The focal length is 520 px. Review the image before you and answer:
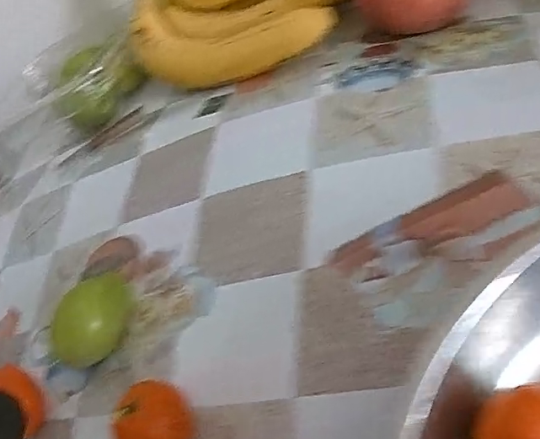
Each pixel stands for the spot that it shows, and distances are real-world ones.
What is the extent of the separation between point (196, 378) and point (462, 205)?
145 millimetres

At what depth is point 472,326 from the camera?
15.4 centimetres

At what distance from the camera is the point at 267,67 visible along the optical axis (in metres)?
0.356

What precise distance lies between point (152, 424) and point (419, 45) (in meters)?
0.267

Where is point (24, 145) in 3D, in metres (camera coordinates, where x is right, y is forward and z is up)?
(-0.271, 0.525, 0.095)

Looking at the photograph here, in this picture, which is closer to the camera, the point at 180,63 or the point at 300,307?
the point at 300,307

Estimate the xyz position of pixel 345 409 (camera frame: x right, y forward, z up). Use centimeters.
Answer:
(2.8, 18.8, -7.3)

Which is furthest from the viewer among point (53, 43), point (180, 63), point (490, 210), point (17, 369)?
point (53, 43)

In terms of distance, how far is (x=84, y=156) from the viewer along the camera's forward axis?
1.377 ft

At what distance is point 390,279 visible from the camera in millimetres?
215

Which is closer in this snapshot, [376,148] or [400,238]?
[400,238]

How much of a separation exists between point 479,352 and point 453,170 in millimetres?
107

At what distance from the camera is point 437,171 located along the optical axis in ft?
0.789

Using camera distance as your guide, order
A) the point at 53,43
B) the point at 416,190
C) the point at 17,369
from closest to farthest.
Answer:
1. the point at 416,190
2. the point at 17,369
3. the point at 53,43

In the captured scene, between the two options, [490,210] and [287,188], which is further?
[287,188]

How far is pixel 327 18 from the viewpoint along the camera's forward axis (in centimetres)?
33.7

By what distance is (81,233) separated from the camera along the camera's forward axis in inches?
13.76

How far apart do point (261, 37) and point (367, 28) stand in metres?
0.076

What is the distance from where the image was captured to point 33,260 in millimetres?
365

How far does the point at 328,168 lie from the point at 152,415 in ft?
0.495

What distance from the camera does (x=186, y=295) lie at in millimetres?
266

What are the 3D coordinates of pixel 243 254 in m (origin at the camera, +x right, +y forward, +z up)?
(-0.013, 0.263, -0.018)

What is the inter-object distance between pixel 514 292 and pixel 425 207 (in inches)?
3.10
